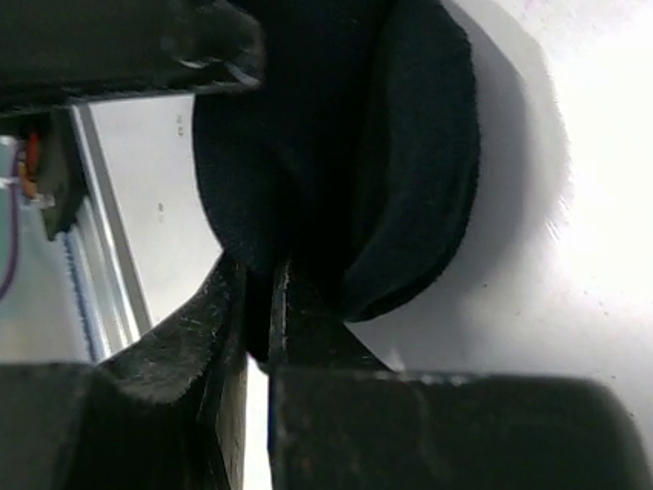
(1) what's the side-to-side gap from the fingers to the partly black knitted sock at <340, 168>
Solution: Close to 0.017 m to the right.
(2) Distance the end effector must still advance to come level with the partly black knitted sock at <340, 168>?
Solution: 0.008 m forward.
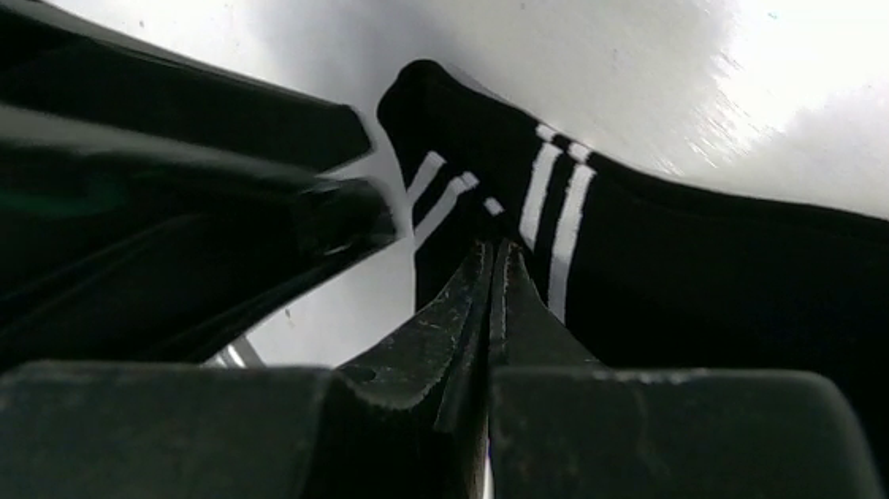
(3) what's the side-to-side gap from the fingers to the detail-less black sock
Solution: Close to 0.034 m to the right.
